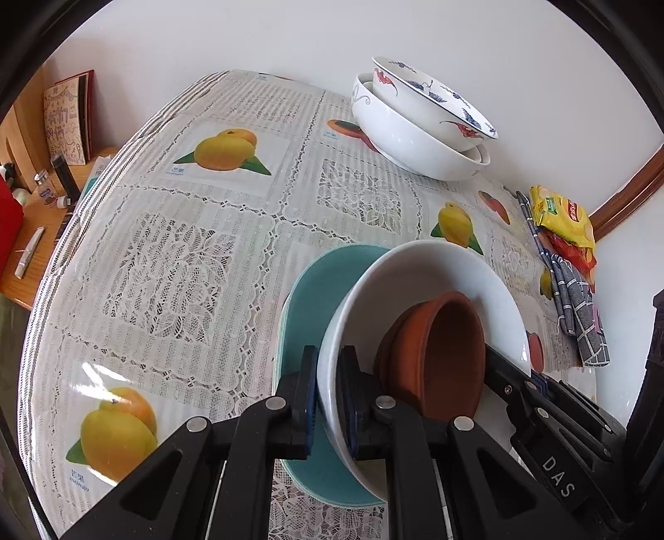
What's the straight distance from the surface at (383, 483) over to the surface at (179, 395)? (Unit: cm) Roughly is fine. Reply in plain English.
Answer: Approximately 11 cm.
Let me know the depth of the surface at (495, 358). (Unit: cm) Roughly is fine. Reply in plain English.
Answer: Roughly 12 cm from the viewpoint.
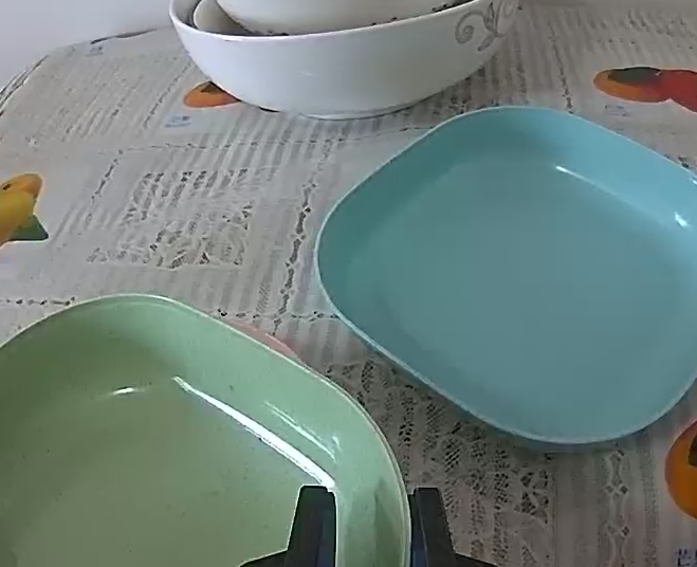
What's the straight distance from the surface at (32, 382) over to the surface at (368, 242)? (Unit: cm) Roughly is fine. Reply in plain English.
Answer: Approximately 14 cm.
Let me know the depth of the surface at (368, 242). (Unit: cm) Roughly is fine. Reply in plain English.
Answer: Roughly 25 cm from the viewpoint.
